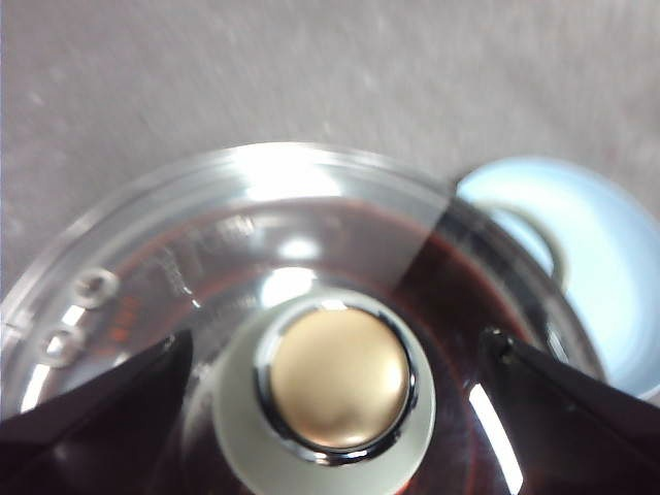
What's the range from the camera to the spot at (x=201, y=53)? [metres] 0.443m.
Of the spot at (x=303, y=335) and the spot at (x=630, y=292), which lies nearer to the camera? The spot at (x=303, y=335).
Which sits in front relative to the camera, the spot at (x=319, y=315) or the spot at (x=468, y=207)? The spot at (x=319, y=315).
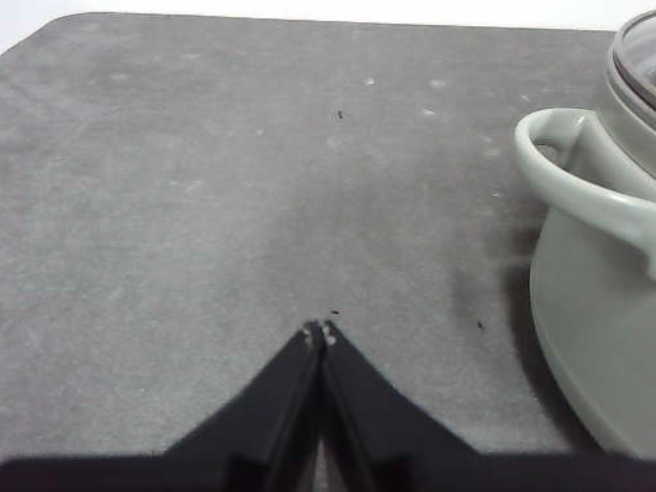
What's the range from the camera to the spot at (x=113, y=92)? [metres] 0.524m.
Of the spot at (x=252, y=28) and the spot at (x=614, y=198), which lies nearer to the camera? The spot at (x=614, y=198).
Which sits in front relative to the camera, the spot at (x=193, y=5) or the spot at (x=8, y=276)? The spot at (x=8, y=276).
